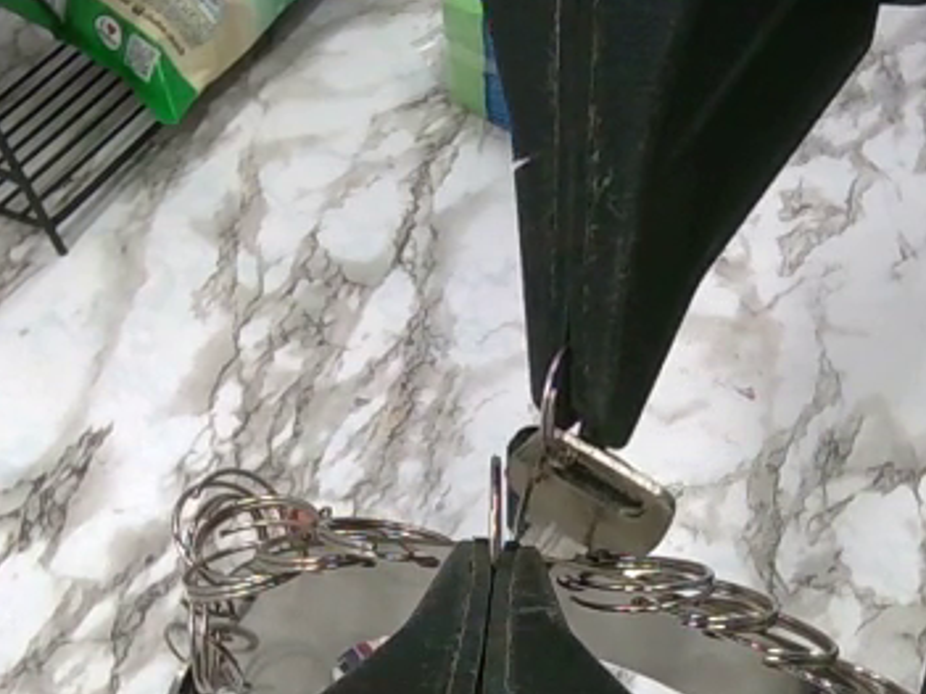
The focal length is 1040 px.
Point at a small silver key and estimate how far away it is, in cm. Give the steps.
Position in the image: (579, 502)
Edge pixels: (508, 472), (659, 539)
Span in pixels = √((659 - 508)² + (539 - 472)²) = 165 px
Physical span ≈ 2.5 cm
Distance from the camera = focal length × physical span / span in pixels = 1040 × 2.5 / 165 = 15.8 cm
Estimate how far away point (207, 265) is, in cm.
54.1
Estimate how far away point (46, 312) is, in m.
0.522
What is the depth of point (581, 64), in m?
0.122
